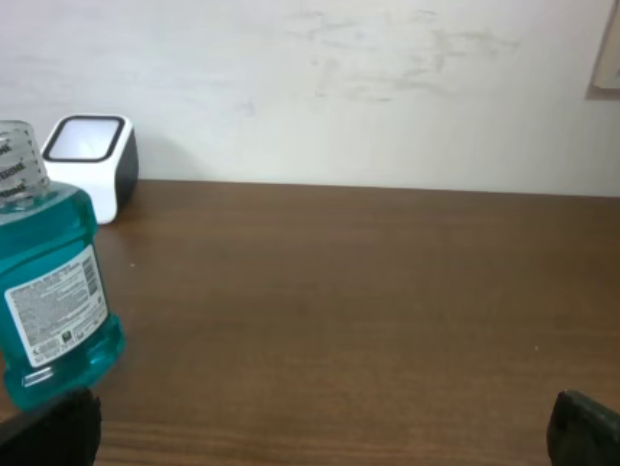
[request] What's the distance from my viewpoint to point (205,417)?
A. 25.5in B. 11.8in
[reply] B.
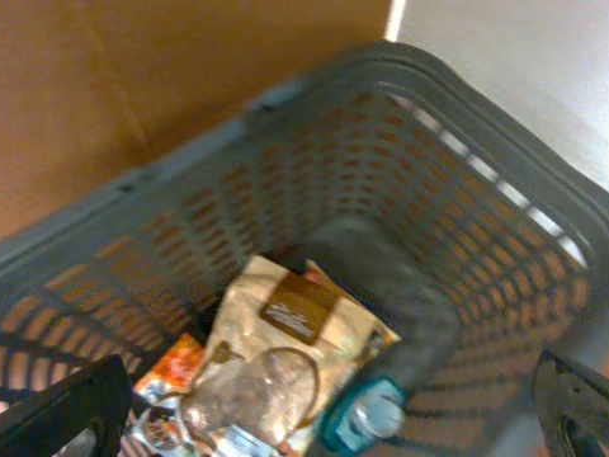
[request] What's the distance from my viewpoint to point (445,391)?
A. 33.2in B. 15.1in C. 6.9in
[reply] B.
